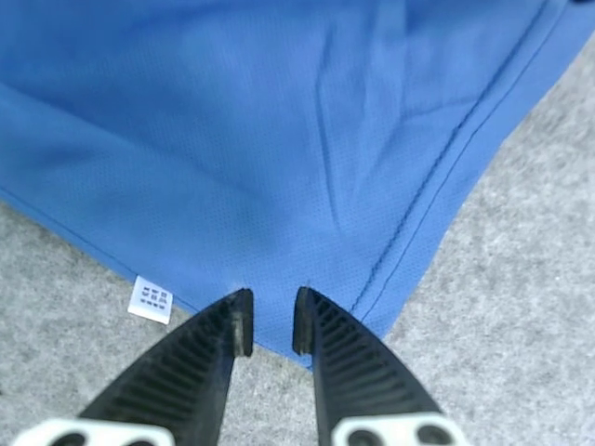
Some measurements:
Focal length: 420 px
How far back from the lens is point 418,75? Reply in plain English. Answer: That's 16.5 centimetres.
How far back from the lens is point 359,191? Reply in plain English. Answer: That's 16.9 centimetres.
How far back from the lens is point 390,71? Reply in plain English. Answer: That's 16.5 centimetres.
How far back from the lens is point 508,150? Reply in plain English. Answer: That's 17.0 centimetres.
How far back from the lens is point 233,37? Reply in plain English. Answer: That's 16.1 centimetres.
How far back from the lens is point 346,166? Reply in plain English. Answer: That's 16.8 centimetres.
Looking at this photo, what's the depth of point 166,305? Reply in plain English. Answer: I'd say 17.3 centimetres.
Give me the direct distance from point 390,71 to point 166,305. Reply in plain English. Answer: Estimated: 12.9 centimetres.
